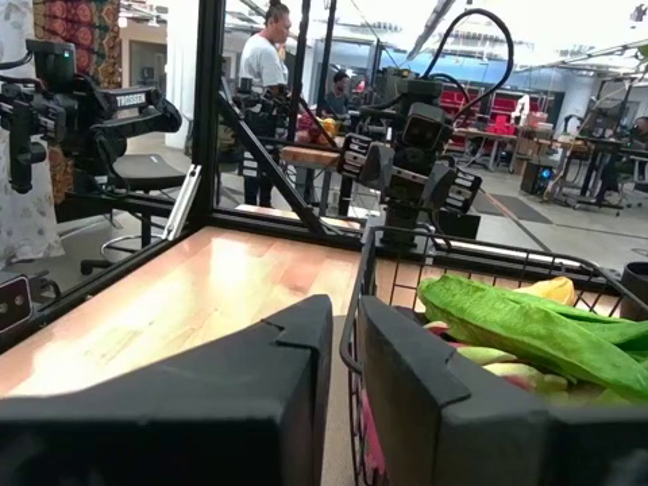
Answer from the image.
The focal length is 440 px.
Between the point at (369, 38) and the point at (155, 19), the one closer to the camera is the point at (155, 19).
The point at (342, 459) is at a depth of 335 mm.
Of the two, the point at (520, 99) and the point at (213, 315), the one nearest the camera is the point at (213, 315).
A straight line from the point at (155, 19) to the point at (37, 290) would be 3846 mm long.
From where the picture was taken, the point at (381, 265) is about 779 mm away.
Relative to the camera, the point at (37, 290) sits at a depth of 485 mm.
